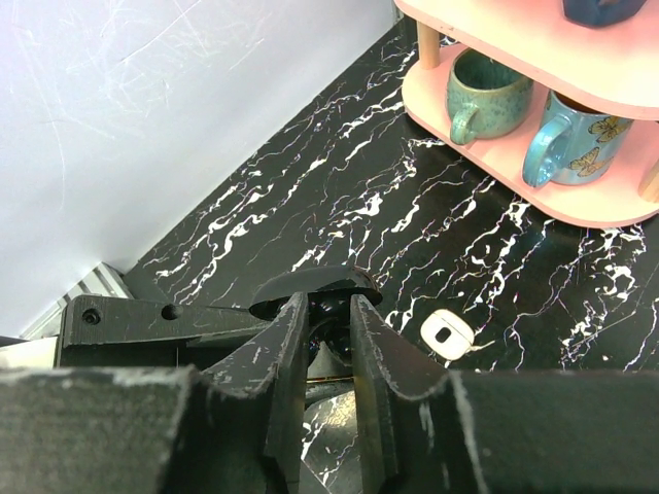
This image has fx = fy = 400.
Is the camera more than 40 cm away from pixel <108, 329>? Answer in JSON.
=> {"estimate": false}
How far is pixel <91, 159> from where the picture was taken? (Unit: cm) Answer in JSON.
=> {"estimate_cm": 54.1}
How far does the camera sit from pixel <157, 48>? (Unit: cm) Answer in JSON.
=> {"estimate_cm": 52.3}
